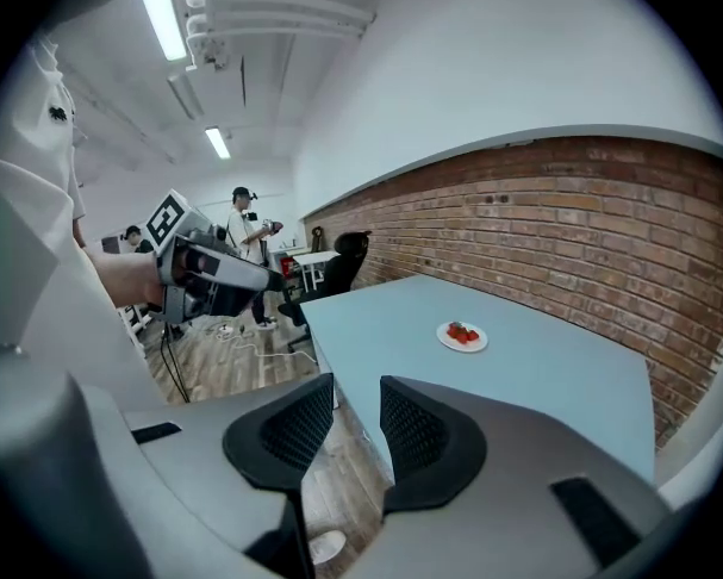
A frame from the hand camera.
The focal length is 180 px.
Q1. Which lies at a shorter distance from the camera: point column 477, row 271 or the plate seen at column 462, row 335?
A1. The plate seen at column 462, row 335

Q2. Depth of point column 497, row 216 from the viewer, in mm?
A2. Roughly 634 mm

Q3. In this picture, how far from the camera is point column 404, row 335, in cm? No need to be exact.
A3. Roughly 53 cm

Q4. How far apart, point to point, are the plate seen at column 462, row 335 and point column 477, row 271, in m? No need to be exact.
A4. Roughly 0.47 m

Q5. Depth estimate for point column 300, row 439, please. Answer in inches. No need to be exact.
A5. Roughly 3 in

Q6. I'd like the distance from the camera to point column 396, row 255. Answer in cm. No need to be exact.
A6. Roughly 133 cm

